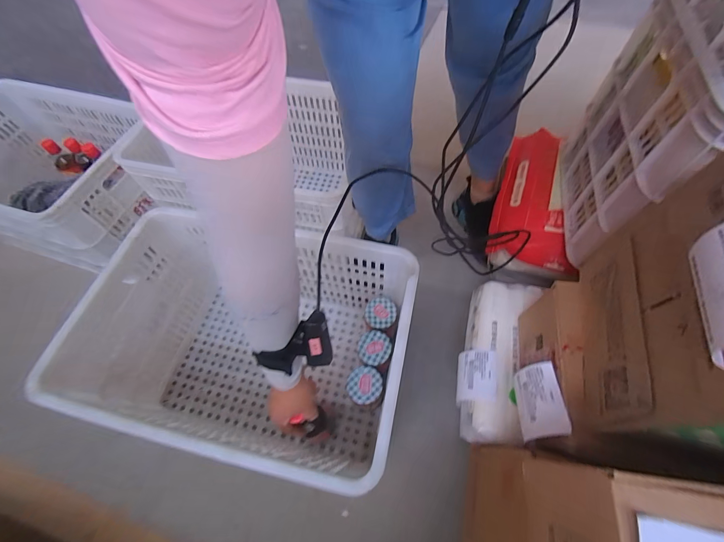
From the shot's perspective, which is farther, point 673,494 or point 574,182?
point 574,182

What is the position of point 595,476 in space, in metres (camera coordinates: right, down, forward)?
(0.157, 0.139, 0.216)

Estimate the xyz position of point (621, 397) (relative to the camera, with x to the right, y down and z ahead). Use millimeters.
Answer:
(245, 119, 301)

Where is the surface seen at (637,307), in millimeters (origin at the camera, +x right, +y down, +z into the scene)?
(266, 35, 308)

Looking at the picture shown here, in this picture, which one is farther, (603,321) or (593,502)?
(603,321)

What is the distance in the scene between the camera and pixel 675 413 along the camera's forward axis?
0.807 feet

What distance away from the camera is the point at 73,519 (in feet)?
2.067

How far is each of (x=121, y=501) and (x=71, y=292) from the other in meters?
1.137

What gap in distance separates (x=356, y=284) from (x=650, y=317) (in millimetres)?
469

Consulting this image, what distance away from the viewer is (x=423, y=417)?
71.6 cm

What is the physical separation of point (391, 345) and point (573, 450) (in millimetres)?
331

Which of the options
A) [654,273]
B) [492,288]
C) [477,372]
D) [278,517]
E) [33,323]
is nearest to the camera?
[654,273]

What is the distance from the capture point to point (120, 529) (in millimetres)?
603

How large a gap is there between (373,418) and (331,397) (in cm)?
10.1

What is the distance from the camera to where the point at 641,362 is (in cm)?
28.8

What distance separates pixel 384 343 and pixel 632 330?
1.280 feet

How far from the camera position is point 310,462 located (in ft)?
2.080

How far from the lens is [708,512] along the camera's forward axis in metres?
0.190

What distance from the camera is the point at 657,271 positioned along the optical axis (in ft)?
0.962

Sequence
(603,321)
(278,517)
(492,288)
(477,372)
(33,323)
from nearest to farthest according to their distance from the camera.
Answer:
1. (603,321)
2. (477,372)
3. (492,288)
4. (278,517)
5. (33,323)

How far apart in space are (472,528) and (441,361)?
0.366 metres

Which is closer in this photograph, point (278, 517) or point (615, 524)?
point (615, 524)

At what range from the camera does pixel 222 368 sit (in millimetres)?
753
